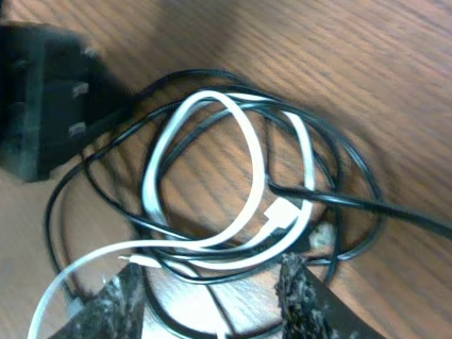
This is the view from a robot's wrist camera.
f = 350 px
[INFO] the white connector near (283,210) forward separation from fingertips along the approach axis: 10 centimeters
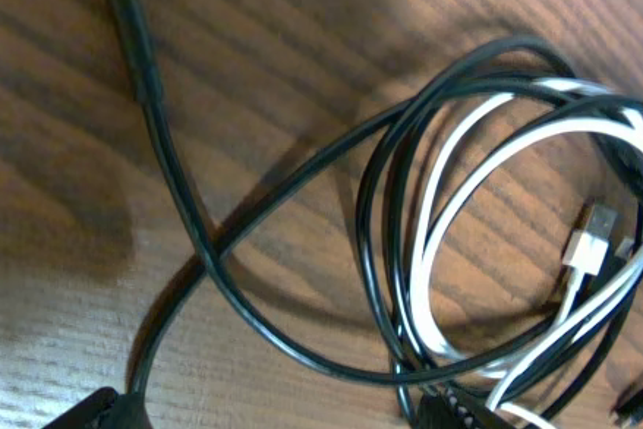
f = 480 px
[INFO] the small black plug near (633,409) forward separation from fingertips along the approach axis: 11 centimeters
